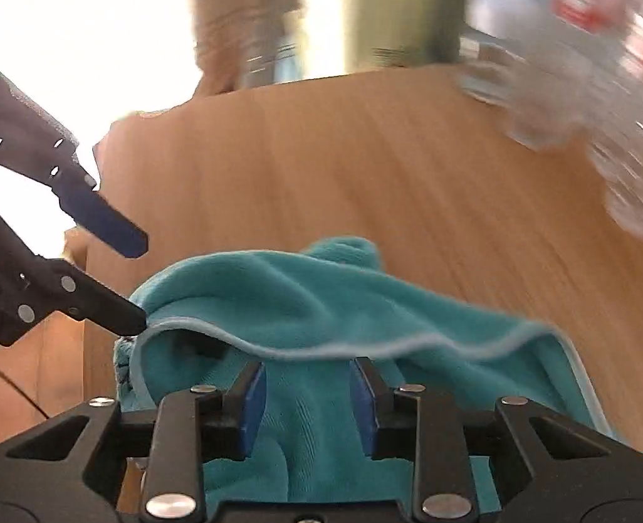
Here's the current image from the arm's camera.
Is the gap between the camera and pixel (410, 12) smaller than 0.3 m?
nope

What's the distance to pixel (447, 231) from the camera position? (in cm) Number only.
36.6

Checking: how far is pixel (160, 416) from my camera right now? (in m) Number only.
0.083

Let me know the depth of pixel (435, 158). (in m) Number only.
0.424

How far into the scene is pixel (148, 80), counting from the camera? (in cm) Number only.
89.8

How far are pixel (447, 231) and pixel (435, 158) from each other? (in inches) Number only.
3.7

